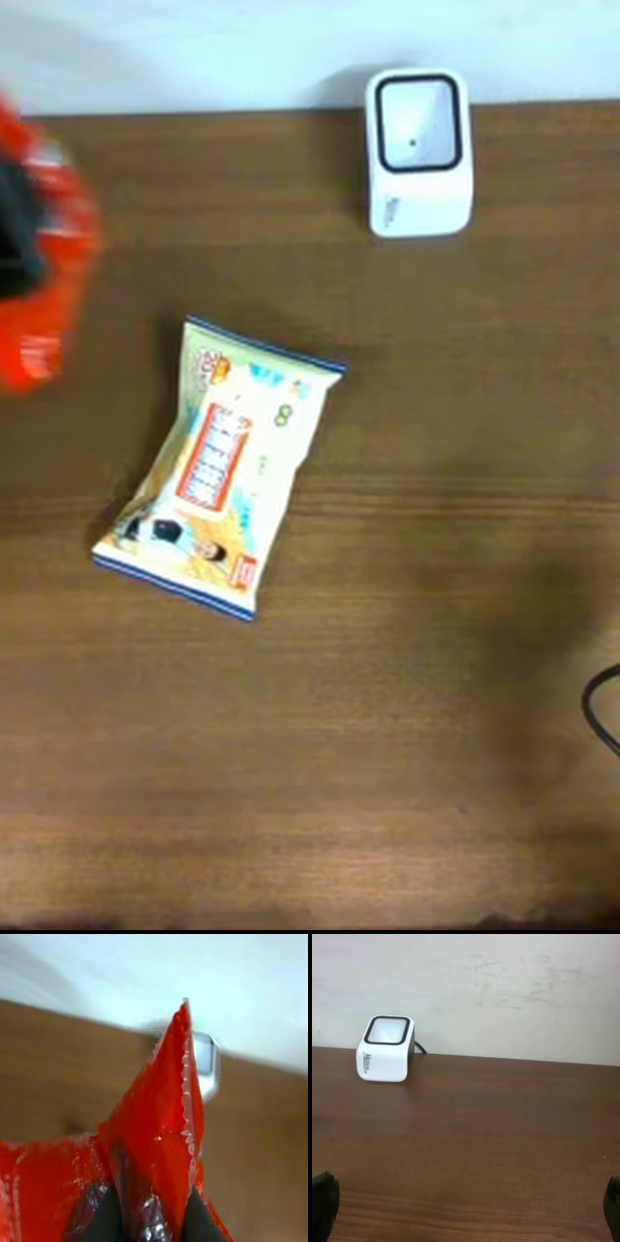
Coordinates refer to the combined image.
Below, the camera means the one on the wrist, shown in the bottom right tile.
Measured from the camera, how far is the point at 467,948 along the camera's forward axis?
51.5 centimetres

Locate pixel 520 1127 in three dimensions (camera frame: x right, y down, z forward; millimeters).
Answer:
(80, 58, 407)

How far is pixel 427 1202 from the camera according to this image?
288 mm

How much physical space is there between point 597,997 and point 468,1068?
29.5 centimetres

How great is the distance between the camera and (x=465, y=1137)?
0.381 m

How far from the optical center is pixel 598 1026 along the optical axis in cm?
57.7

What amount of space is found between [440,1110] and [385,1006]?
0.283 m

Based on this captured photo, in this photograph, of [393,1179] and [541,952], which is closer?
[393,1179]

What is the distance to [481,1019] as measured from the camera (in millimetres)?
583

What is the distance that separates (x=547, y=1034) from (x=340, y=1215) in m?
0.498

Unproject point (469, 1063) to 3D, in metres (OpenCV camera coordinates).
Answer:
(0.007, -0.052, 0.597)

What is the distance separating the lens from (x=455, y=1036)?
23.90 inches

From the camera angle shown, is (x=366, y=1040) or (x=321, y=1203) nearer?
(x=321, y=1203)

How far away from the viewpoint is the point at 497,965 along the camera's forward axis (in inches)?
20.75

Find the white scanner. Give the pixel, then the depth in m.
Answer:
(384, 1049), 0.481 m

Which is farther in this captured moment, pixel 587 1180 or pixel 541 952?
pixel 541 952

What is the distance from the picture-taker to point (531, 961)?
51.9 centimetres

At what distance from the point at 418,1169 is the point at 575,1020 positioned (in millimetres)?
442
